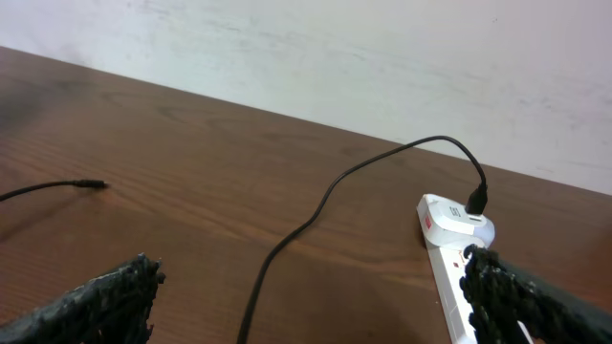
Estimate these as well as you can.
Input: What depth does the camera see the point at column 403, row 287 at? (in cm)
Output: 29.9
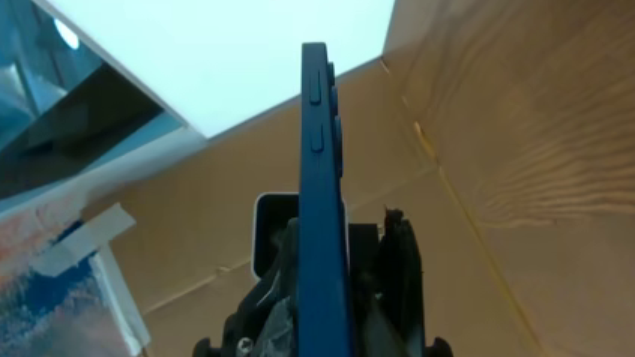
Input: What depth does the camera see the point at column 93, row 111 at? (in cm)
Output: 70.8
